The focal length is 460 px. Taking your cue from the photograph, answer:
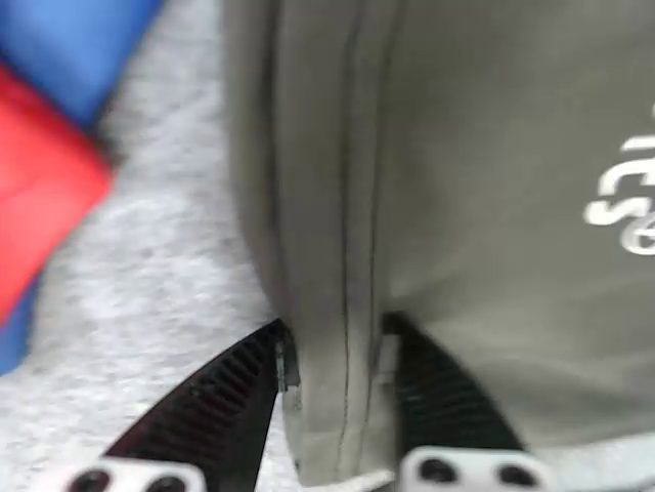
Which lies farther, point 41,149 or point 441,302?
point 441,302

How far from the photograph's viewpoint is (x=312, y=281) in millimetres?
97

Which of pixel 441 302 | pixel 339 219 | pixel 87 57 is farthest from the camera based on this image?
pixel 441 302

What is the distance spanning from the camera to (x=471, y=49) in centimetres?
7.2

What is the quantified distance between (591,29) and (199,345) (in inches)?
4.08

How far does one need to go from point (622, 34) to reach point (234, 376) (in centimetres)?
9.3

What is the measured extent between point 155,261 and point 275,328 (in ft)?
0.108

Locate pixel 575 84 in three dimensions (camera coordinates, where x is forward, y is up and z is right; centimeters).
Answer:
(7.8, 2.6, 4.3)

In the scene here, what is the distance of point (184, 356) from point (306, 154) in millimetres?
69

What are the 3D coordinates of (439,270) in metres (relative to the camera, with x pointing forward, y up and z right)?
(0.105, -0.006, 0.028)

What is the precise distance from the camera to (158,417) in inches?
3.44

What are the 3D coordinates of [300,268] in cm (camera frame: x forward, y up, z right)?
(9.4, -0.5, -0.3)

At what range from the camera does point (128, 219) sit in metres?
0.087

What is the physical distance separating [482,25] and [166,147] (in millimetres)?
53

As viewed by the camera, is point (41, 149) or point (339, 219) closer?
point (41, 149)

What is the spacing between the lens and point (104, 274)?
0.313 feet

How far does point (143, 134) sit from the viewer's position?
0.250ft

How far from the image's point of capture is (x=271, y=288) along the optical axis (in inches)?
4.03

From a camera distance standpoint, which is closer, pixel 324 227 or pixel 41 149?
pixel 41 149

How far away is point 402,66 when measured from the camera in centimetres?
7.2

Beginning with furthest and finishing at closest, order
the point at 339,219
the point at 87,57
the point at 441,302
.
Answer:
the point at 441,302 > the point at 339,219 > the point at 87,57

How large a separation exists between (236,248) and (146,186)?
0.022 m

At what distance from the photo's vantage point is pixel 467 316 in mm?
115
